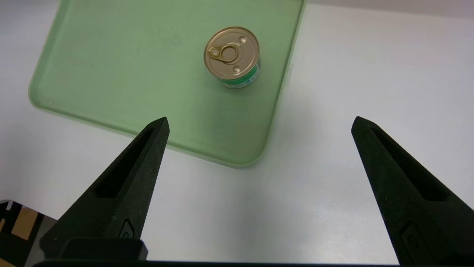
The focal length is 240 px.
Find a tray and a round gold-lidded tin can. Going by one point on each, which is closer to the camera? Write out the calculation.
Tray: at (122, 76), depth ≈ 34.8 cm
Round gold-lidded tin can: at (232, 49), depth ≈ 28.0 cm
Comparison: 28.0 < 34.8
Closer to the camera: round gold-lidded tin can
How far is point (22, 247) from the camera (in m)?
0.476
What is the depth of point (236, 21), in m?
0.324
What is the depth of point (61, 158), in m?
0.349
